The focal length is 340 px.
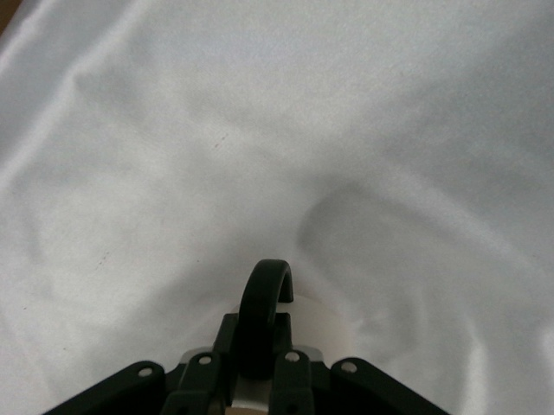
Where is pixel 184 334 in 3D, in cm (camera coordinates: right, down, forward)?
(-7.3, 9.7, 25.9)

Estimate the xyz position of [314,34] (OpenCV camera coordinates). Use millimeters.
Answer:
(20, -99, 189)

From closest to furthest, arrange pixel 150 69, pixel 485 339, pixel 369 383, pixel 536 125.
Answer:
pixel 369 383
pixel 536 125
pixel 150 69
pixel 485 339

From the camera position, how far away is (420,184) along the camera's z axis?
0.667 ft

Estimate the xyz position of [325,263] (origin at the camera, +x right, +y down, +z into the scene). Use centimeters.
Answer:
(3.2, 3.7, 23.0)

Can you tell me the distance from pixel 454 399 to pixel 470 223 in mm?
140

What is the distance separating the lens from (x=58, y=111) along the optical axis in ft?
0.696

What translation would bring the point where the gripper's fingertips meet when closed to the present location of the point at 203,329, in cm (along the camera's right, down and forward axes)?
(-4.7, 3.3, 9.3)

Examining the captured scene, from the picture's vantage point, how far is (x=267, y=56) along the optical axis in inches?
7.75

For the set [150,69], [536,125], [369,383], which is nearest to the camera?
[369,383]

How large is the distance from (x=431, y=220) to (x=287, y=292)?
101 mm

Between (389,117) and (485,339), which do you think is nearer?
(389,117)

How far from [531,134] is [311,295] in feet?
0.540

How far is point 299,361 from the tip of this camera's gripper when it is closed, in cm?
5.3

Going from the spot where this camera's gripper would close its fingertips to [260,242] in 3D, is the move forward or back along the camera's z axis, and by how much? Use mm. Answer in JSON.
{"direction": "forward", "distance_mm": 70}

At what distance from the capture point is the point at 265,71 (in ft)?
0.655

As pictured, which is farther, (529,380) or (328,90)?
(529,380)

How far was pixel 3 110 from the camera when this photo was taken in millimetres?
209

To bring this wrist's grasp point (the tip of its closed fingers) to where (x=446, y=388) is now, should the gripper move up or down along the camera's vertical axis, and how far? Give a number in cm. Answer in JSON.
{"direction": "down", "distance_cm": 7.4}

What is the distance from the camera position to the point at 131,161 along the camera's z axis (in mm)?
224

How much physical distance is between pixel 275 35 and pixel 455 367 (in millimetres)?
256

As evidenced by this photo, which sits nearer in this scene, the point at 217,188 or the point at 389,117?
the point at 389,117

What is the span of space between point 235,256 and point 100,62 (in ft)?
0.492

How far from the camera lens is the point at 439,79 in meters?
0.184

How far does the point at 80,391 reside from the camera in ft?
0.929

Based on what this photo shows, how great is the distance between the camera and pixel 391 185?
20.7 cm

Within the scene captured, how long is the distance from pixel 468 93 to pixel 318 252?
0.424 feet
